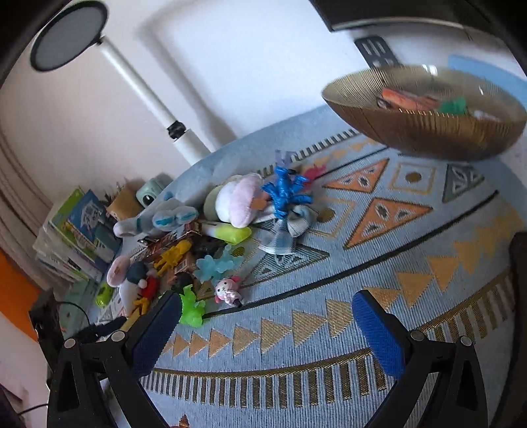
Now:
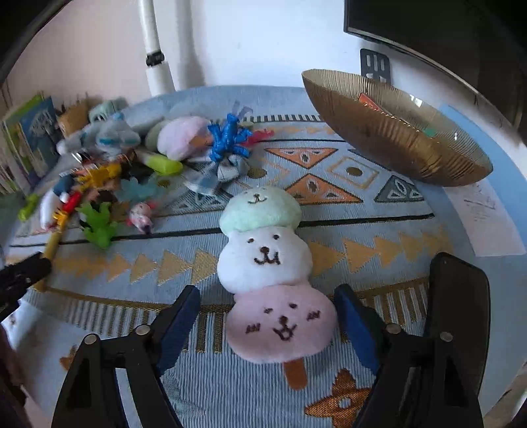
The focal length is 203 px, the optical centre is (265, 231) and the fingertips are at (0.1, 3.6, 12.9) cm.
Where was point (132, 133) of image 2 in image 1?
[187, 208]
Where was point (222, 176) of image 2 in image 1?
[294, 232]
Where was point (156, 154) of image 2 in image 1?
[219, 224]
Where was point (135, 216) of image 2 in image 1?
[222, 293]
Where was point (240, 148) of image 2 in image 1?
[300, 196]
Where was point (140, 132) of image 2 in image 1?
[195, 205]
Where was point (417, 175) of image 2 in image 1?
[472, 157]
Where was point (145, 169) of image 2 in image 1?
[214, 241]
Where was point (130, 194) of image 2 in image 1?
[209, 272]
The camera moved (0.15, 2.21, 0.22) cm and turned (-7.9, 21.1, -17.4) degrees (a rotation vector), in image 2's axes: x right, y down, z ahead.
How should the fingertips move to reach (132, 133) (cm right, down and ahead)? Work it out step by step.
Match in image 1: (187, 208)
Lens distortion: too large to triangulate
Estimated depth ≈ 17.2 cm
Right of the camera ≈ -14.9 cm
Down from the camera ≈ -11.0 cm
From the fingertips = (right, down, depth) - fingertips = (-14.9, -11.0, 17.2) - (0.1, 3.6, 12.9) = (-15.0, -14.6, 4.3) cm
Between the fingers? no
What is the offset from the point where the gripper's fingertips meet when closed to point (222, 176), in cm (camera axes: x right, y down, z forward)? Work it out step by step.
Match in image 1: (294, 232)
Lens distortion: too large to triangulate
Estimated depth ≈ 16.8 cm
Right of the camera ≈ -3.7 cm
Down from the camera ≈ -4.7 cm
From the fingertips = (right, down, depth) - fingertips = (-3.7, -4.7, 16.8) - (0.1, 3.6, 12.9) = (-3.8, -8.3, 3.9) cm
Between the fingers? no
